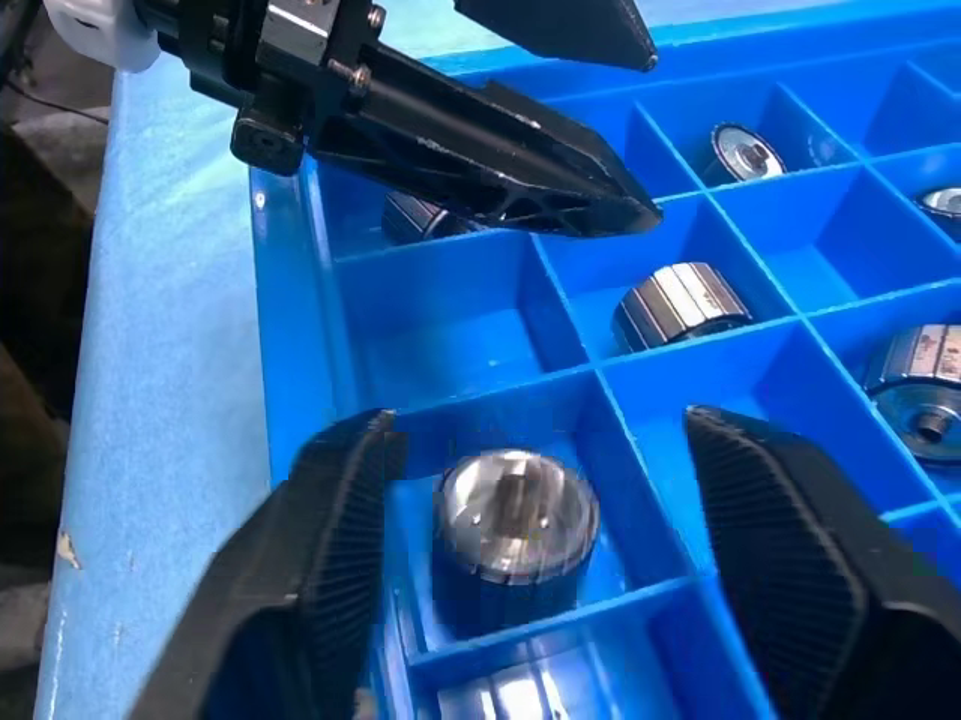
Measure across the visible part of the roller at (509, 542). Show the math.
Physical size: about 3.3 cm
Edges: (434, 542), (593, 542)
Size in pixels = 593 - 434 = 159 px
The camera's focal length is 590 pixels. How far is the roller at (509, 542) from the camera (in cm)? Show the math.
Depth = focal length * physical size / size in pixels = 590 * 3.3 / 159 = 12.2 cm
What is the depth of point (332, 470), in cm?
7.8
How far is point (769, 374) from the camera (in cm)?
16.5
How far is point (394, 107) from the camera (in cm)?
11.0
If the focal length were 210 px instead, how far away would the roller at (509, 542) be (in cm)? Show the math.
Depth = focal length * physical size / size in pixels = 210 * 3.3 / 159 = 4.4 cm
